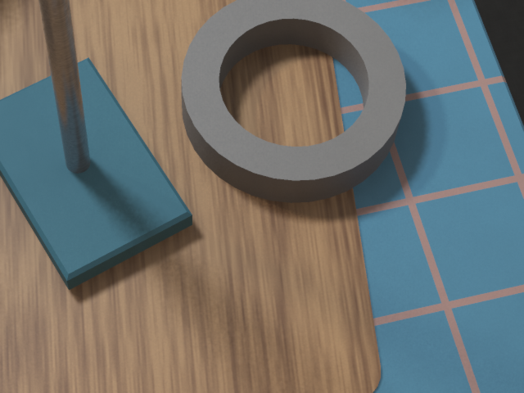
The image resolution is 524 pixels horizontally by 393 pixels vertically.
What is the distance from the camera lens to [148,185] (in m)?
0.67

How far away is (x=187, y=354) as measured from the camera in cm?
64.2

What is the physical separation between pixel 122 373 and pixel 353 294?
11.8cm

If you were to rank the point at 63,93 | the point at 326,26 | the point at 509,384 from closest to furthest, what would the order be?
the point at 63,93 → the point at 509,384 → the point at 326,26

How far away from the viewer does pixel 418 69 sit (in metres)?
0.72

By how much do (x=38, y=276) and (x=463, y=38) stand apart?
0.26 m

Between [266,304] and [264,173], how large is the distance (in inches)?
2.50

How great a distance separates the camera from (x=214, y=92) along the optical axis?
26.80 inches

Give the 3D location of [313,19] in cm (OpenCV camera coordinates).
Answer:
(2.7, -9.2, 70.4)

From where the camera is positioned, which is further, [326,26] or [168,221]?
[326,26]

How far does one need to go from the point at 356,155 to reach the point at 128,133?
0.11 m

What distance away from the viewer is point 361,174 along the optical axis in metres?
0.68

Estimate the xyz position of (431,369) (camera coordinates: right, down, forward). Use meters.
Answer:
(0.080, 0.082, 0.646)

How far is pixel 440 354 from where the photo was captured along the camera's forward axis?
65.0 cm

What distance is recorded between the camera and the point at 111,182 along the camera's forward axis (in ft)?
2.18

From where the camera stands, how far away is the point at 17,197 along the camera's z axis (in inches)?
26.01

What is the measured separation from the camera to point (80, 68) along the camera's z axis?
694 millimetres

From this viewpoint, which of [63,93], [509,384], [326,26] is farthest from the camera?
[326,26]

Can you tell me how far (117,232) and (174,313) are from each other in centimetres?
4.8

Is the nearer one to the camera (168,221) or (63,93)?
(63,93)

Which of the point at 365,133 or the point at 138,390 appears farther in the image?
the point at 365,133

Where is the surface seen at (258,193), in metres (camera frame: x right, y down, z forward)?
(-0.002, -0.001, 0.679)
